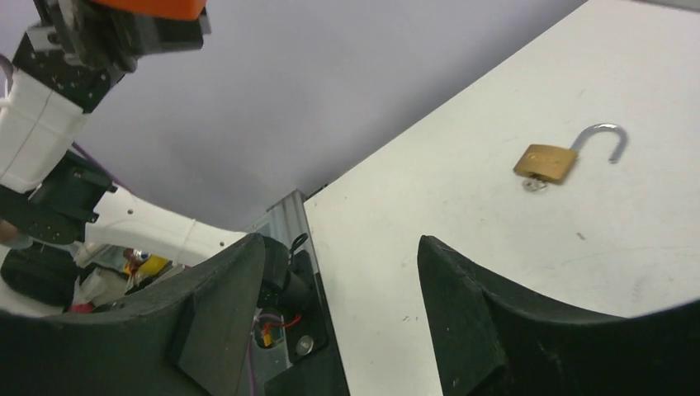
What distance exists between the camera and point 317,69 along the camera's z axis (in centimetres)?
66.8

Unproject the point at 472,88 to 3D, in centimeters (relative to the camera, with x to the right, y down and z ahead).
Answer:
(24.6, -21.4, 70.0)

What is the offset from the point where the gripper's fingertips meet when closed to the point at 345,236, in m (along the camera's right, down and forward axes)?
(0.000, 0.052, 0.500)

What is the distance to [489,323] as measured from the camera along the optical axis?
0.075m

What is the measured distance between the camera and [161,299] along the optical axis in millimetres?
78

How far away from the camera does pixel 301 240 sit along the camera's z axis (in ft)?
2.251

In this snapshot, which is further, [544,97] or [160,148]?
[160,148]

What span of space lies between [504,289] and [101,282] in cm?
265.6

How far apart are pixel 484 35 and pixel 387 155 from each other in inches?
12.10

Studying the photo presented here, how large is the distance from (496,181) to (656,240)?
204 millimetres

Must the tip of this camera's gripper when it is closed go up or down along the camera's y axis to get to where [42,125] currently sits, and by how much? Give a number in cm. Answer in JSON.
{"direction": "up", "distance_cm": 8.1}

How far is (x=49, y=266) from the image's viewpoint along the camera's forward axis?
210.8cm

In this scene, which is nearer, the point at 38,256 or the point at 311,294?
the point at 311,294

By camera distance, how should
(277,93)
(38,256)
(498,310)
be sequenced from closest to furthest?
(498,310) → (277,93) → (38,256)

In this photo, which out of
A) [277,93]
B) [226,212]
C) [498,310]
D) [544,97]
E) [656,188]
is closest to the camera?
[498,310]

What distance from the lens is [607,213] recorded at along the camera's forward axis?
0.421 metres

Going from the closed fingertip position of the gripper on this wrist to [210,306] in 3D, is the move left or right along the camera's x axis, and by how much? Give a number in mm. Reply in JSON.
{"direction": "left", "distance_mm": 31}

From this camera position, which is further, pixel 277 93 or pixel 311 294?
pixel 277 93

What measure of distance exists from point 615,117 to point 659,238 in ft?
0.641

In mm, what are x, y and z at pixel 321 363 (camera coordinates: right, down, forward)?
(-37, 239, 513)

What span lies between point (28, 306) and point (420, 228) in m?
2.593

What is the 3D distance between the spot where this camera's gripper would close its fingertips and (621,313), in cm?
36.1

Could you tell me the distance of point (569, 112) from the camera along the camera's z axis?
21.16 inches

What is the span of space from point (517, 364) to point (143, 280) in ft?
3.548

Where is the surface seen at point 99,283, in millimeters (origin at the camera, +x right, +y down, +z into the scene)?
(-1522, 528, 2176)

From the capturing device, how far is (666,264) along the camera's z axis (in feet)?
1.179

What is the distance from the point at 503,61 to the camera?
70.0 centimetres
